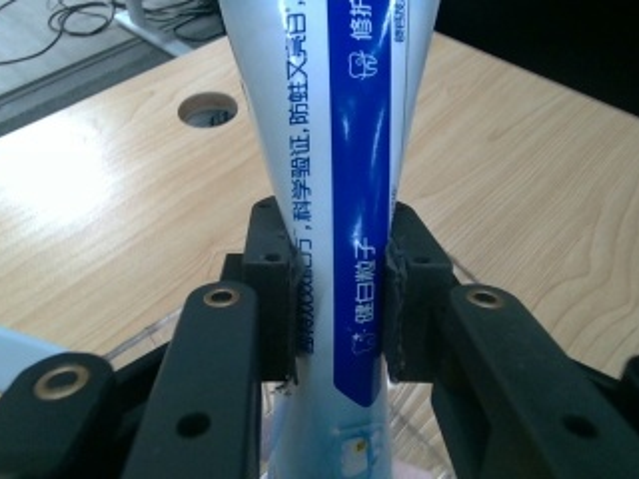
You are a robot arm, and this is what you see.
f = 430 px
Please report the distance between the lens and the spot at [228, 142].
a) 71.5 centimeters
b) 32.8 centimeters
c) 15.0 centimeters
b)

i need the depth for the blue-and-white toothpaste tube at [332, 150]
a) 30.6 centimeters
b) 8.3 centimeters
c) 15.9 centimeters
b)

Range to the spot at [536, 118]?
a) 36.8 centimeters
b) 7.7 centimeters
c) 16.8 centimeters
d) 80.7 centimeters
a)

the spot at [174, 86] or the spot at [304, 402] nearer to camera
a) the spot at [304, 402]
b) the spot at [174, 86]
a)

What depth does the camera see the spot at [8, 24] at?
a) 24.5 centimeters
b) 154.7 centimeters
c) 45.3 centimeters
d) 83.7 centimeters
b)

